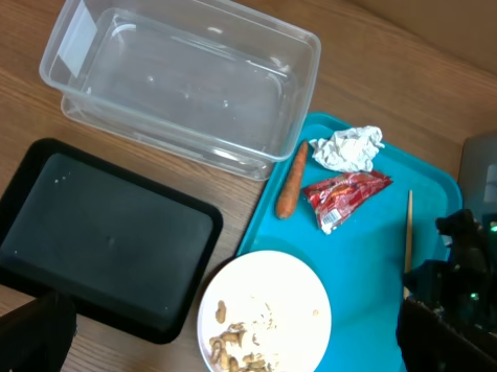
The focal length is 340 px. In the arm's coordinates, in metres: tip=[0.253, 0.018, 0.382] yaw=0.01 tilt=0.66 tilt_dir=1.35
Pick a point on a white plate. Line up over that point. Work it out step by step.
White plate: at (268, 277)
Going straight down, the gripper lands at: (186, 264)
Offset right in the picture ≈ 0.113 m
Offset up in the picture ≈ -0.016 m
Picture right, in the arm's axes = (cos(yaw), sin(yaw)) = (cos(0.01), sin(0.01)) = (1.000, 0.010)
Picture up, in the arm's axes = (-sin(yaw), cos(yaw)) = (-0.010, 1.000)
Move = offset right × picture right + offset up × picture up = 0.113 × (1.000, 0.010) + (-0.016) × (-0.010, 1.000) = (0.113, -0.015) m
Target = tip + move = (0.253, 0.018) + (0.113, -0.015) = (0.366, 0.003) m
Length of the move = √(0.113² + (-0.015)²) = 0.114 m
Lined up to begin with (within 0.02 m)? 0.114 ≥ 0.02, so no
